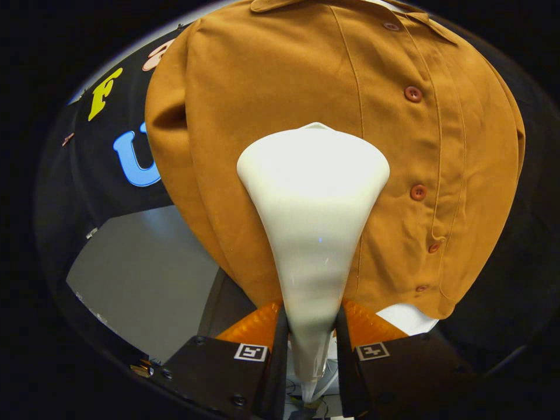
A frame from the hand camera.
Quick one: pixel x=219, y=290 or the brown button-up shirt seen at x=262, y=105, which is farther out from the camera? pixel x=219, y=290
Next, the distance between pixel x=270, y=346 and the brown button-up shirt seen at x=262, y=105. approximately 162 mm
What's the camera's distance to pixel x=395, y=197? approximately 121 mm
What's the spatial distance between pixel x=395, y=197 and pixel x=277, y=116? approximately 106 mm
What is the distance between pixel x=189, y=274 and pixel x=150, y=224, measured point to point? approximately 191 mm
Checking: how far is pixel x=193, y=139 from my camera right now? approximately 126 mm
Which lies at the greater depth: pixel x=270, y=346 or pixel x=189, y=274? pixel x=189, y=274
